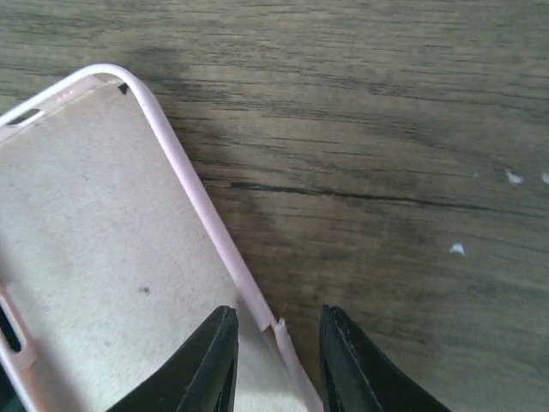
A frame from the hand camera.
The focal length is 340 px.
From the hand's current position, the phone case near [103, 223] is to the left.
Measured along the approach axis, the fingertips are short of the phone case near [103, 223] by 3.2 cm.
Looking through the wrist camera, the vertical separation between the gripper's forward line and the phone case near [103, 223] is 1.6 cm up.
